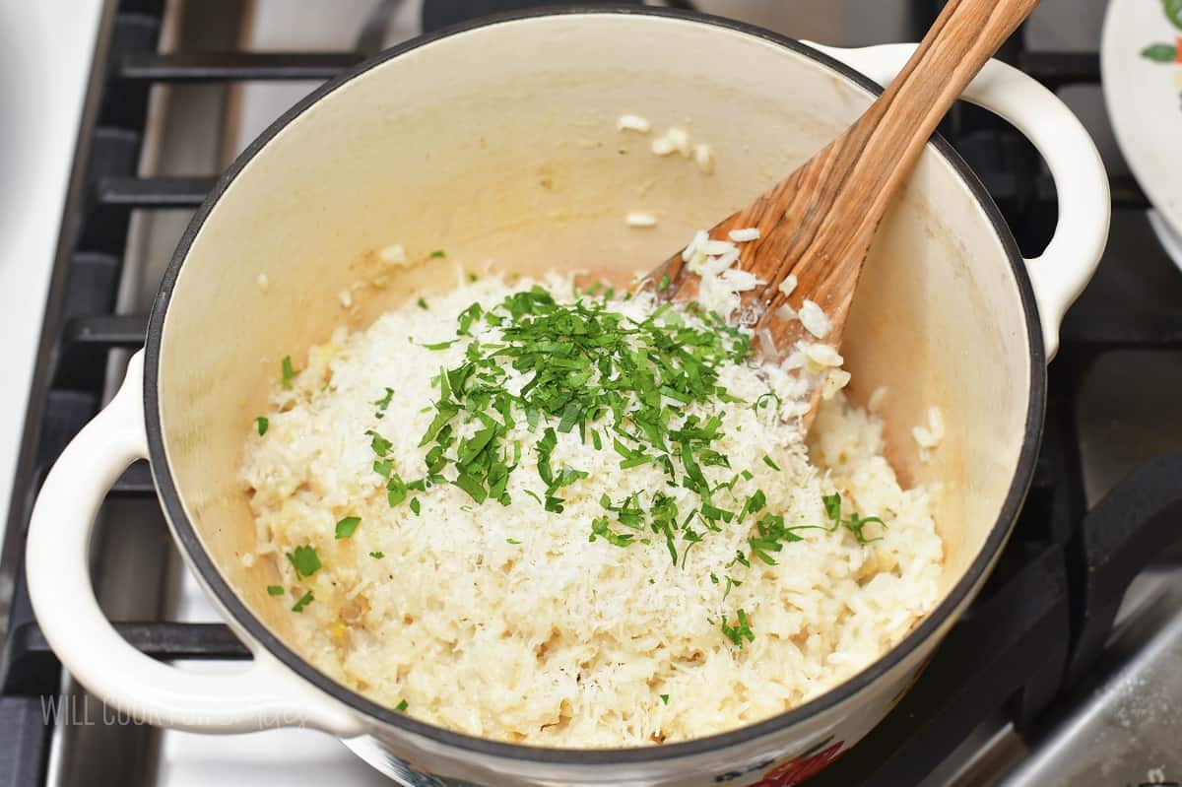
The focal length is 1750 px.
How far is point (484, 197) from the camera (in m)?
0.58
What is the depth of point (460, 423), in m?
0.52
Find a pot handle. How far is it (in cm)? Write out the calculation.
Location: (96, 631)
Edges: (49, 472), (230, 731)
Span in the image = sqrt((230 - 49)^2 + (731 - 472)^2) = 316 px
Physical span ≈ 7.8 cm
Distance from the camera = focal length * physical span / span in the image = 1750 * 7.8 / 316 = 43.2 cm
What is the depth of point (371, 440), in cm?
53.1
